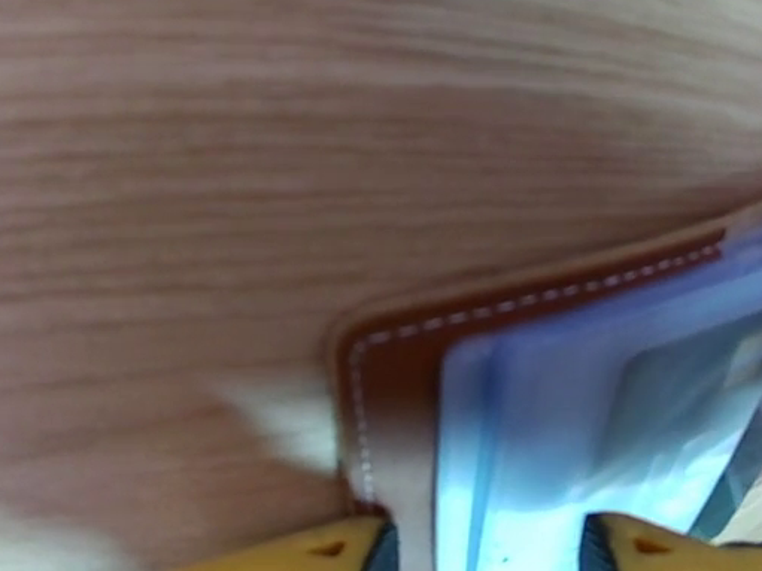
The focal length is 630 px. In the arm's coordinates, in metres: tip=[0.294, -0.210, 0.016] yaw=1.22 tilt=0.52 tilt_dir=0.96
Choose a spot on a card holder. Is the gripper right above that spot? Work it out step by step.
Card holder: at (386, 352)
Where the gripper would land: (485, 529)
Offset right in the picture ≈ -0.009 m
Offset up in the picture ≈ 0.040 m
Picture right, in the arm's axes = (cos(yaw), sin(yaw)) = (cos(1.22), sin(1.22)) = (0.344, 0.939)
Picture up, in the arm's axes = (-sin(yaw), cos(yaw)) = (-0.939, 0.344)
Move = offset right × picture right + offset up × picture up = -0.009 × (0.344, 0.939) + 0.040 × (-0.939, 0.344) = (-0.041, 0.005) m
Target = tip + move = (0.294, -0.210) + (-0.041, 0.005) = (0.253, -0.205) m
Length of the move = √((-0.041)² + 0.005²) = 0.041 m
Lined up (within 0.02 m)? 0.041 ≥ 0.02, so no
